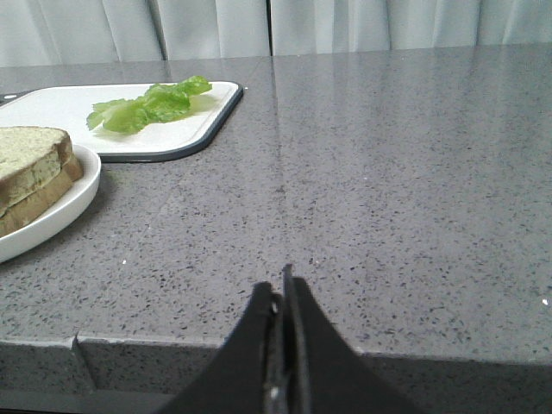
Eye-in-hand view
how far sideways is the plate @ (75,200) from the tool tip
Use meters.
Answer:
left 0.137 meters
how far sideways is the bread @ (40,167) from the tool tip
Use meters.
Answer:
left 0.169 meters
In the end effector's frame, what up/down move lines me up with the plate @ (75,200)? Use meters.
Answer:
down 0.032 meters
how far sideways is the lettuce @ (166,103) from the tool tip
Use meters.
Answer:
left 0.122 meters
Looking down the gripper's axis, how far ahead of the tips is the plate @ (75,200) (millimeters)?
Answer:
170 millimeters
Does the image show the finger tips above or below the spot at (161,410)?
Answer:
above
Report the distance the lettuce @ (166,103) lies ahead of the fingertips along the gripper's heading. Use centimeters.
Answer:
36.9 centimeters
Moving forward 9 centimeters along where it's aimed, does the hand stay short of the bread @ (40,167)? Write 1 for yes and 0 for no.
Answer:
1
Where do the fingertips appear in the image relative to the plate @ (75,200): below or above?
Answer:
below
